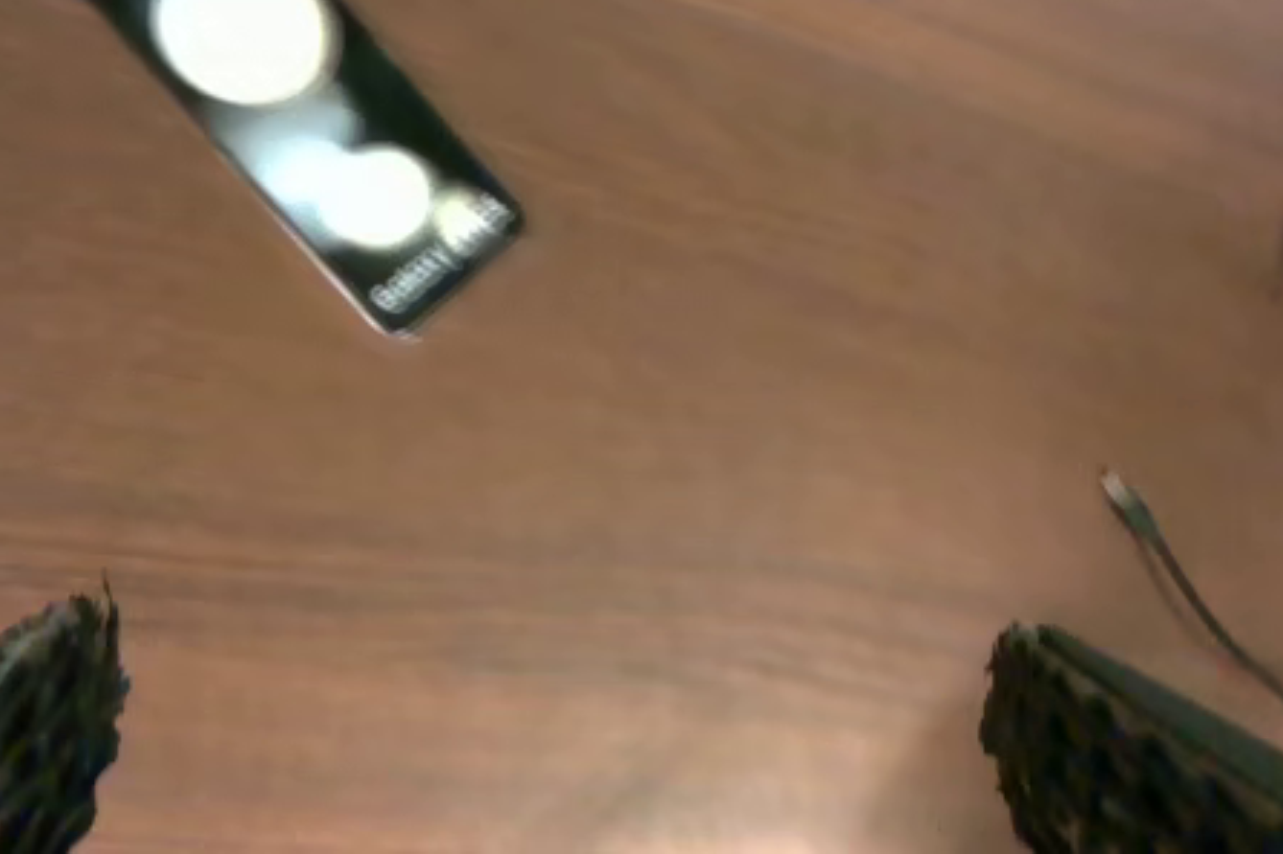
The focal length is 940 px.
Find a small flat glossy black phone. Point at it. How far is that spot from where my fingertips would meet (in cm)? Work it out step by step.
Where the fingertips would meet: at (565, 669), depth ≈ 9.5 cm
Small flat glossy black phone: at (300, 107), depth ≈ 33.2 cm
Forward = object depth − fingertip depth = 33.2 − 9.5 = 23.7 cm
Right of the fingertips ≈ -9.7 cm
Down from the fingertips ≈ -11.6 cm
Straight-line distance = √(forward² + right² + down²) = √(23.7² + (-9.7)² + (-11.6)²) = 28.1 cm
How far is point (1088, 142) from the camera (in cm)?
46.6
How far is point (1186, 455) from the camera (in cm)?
45.5
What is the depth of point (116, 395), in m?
0.302
